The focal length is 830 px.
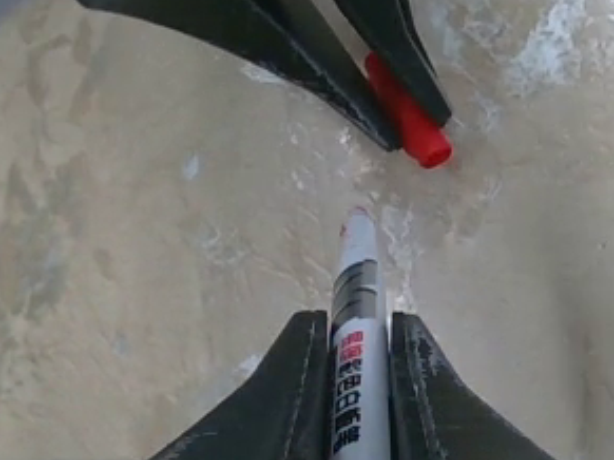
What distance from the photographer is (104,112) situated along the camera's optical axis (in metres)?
0.324

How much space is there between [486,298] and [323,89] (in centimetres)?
8.7

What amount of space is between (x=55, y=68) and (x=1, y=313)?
0.098 m

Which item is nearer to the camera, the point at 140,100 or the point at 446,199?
the point at 446,199

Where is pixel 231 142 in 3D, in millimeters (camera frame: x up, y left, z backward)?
(32, 27, -303)

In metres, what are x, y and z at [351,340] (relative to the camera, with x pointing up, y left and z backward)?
(-0.018, -0.007, -0.135)

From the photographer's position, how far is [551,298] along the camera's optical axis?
25.5 centimetres

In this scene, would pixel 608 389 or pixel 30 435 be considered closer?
pixel 608 389

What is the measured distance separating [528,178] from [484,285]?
0.037 m

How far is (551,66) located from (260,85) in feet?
0.337

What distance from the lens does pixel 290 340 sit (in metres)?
0.125

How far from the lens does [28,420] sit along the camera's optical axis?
1.047 ft

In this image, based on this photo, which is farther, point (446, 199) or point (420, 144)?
point (446, 199)

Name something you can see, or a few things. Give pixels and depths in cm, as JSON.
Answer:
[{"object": "slim white marker pen", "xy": [357, 412], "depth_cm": 11.7}]

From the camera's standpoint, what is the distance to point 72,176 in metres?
0.326

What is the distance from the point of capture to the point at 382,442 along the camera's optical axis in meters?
0.112

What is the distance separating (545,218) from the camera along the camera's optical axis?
259 millimetres

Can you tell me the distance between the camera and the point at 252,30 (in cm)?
20.1
